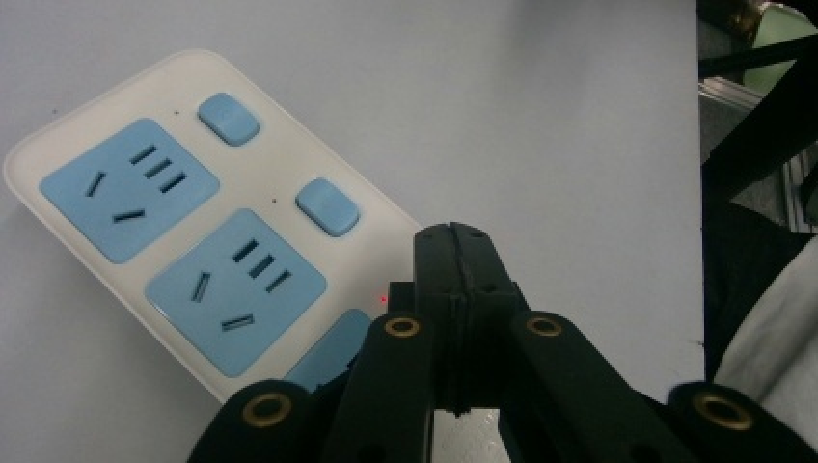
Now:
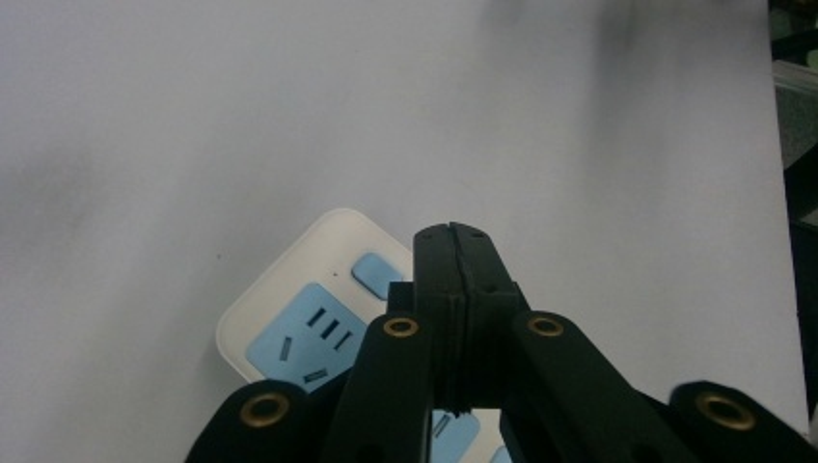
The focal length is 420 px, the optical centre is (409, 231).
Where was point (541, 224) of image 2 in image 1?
[444, 117]
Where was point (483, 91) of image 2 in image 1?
out of view
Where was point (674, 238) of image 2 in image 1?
[585, 145]
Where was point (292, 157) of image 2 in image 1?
[167, 20]
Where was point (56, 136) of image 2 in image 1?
out of view
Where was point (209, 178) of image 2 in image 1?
[58, 28]
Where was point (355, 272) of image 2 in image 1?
[203, 112]
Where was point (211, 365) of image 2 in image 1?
[20, 226]
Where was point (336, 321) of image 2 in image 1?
[168, 160]
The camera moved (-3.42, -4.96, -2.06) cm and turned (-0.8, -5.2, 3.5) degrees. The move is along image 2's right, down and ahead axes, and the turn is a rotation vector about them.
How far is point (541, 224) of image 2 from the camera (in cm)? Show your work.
In image 1: (444, 117)
Lens distortion: small
Corrected for the turn = (444, 117) rotated by (0.8, 5.2, -3.5) degrees = (476, 106)
Parallax in y = 106 - 224 = -118 px
Pixels from centre = 106 - 231 = -125 px
Depth = (focal length · move down - pixels from centre · move ahead) / parallax = (420 · (-4.96) - (-125) · (-2.06)) / (-118) = (-2083.2 - 257.5) / (-118) = -2340.7 / (-118) = 19.8 cm
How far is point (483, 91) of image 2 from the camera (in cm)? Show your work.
In image 1: out of view, so can't triangulate
Depth ≈ 22.5 cm
